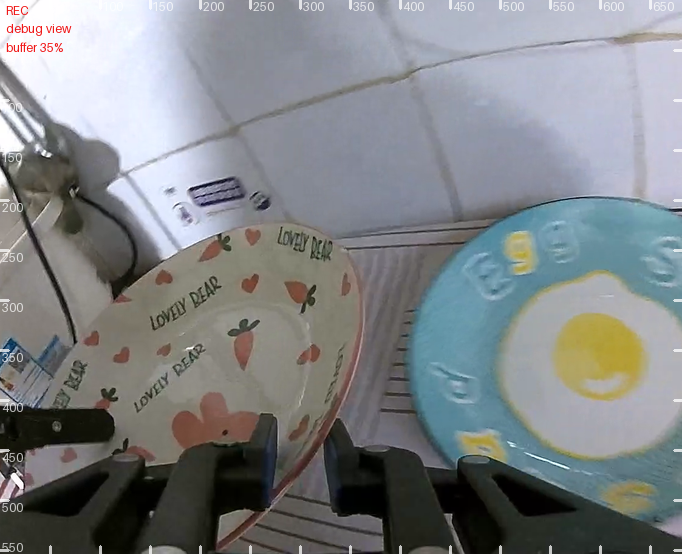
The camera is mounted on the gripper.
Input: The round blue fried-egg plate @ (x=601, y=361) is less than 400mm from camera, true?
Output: Yes.
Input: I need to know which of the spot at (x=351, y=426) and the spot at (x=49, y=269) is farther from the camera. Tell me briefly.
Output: The spot at (x=49, y=269), I'd say.
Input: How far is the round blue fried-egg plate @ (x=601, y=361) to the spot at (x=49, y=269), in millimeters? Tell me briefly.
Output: It's about 429mm.
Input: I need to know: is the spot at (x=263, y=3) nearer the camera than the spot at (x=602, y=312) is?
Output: No.
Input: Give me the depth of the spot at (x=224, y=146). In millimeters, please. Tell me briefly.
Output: Maybe 350mm.
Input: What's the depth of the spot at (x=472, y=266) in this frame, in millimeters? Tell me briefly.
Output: Around 250mm.
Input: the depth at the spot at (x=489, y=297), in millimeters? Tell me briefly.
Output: Somewhere near 241mm.
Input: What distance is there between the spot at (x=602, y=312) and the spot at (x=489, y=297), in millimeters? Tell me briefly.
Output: Estimated: 65mm.
